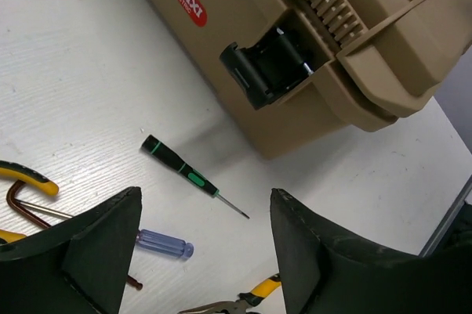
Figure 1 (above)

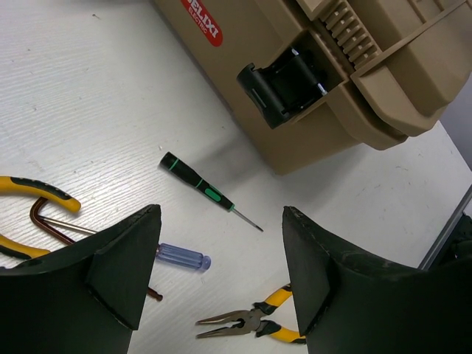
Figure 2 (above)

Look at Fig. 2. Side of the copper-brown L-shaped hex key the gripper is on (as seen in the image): right
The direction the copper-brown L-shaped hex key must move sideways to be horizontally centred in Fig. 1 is right.
